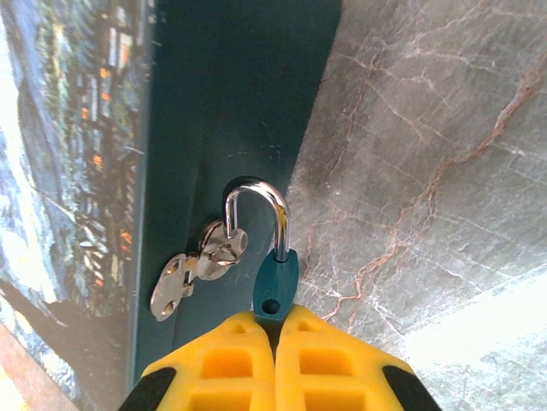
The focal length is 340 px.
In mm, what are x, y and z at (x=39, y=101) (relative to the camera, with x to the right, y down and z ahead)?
(-55, -23, 77)

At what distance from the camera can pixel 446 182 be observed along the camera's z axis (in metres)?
0.10

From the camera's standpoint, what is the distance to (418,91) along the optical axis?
0.10 m

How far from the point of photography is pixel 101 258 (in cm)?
8.4

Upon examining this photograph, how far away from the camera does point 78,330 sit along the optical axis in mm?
108

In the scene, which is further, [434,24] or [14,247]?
[14,247]

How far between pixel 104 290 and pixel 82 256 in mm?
11

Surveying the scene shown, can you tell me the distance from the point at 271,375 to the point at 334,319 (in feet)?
0.30

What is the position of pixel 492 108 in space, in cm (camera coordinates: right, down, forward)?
(6.0, -2.6, 9.3)

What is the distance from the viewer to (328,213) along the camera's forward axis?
13.1 cm

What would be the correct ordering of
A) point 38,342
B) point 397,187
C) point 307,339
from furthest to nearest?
point 38,342
point 397,187
point 307,339

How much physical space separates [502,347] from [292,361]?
88 millimetres

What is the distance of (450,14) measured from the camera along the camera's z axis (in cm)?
9.1

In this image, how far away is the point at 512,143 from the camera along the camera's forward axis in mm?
93

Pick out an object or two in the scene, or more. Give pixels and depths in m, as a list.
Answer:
- padlock (275, 283): 0.090 m
- tin (240, 103): 0.081 m
- silver hasp (201, 266): 0.100 m

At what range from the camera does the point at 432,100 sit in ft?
0.33

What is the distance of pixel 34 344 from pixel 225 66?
0.482ft

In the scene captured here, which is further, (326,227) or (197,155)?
(326,227)
